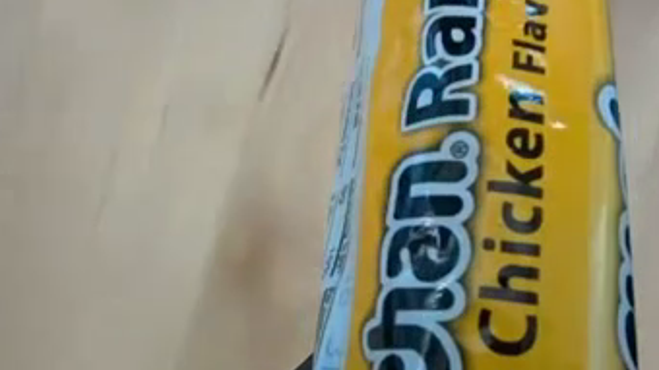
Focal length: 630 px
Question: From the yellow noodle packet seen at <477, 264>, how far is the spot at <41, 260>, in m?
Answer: approx 0.240 m

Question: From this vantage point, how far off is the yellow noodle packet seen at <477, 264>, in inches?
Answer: 2.5 in or so.

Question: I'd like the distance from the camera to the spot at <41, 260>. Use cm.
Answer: Around 26.1 cm.

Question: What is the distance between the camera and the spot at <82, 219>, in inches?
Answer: 10.5 in.

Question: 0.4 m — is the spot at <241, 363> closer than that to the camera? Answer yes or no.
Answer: Yes.

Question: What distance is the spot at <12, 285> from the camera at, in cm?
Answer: 25.9 cm or so.

